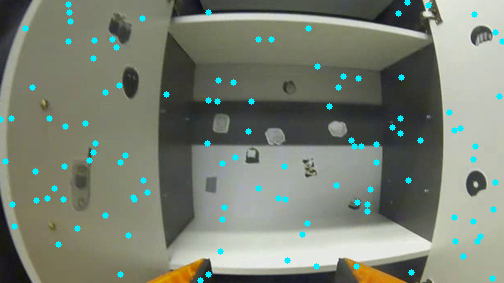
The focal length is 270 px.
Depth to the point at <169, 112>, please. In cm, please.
44.5 cm
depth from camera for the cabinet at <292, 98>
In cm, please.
62.6 cm
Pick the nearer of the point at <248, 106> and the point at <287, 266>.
the point at <287, 266>
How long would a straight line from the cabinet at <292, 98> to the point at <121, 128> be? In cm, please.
45.2 cm
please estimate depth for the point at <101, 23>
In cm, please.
19.4 cm
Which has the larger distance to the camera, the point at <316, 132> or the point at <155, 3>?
the point at <316, 132>
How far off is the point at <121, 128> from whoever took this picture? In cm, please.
25.9 cm
